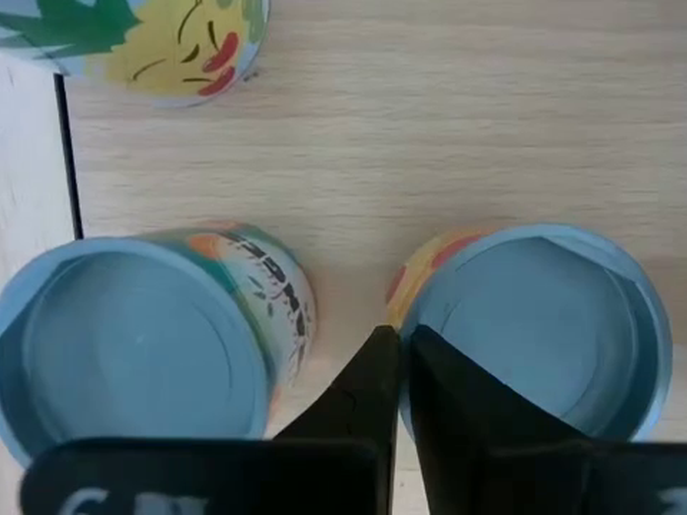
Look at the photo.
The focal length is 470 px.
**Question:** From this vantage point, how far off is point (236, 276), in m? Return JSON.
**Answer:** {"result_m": 0.108}

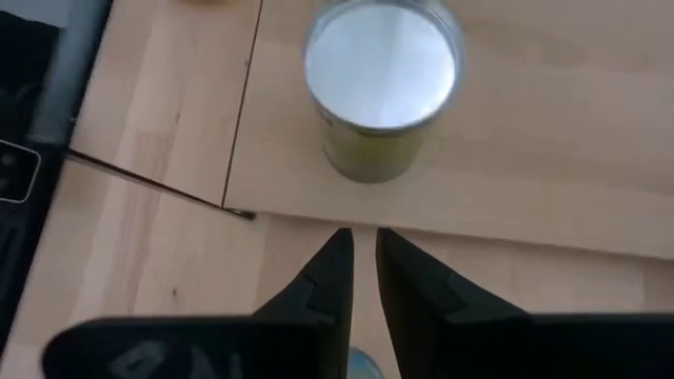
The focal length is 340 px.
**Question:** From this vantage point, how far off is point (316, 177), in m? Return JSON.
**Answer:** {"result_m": 0.233}

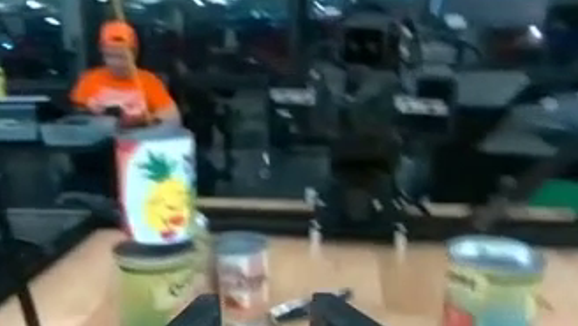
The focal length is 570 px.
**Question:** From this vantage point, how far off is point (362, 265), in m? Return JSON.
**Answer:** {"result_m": 0.700}

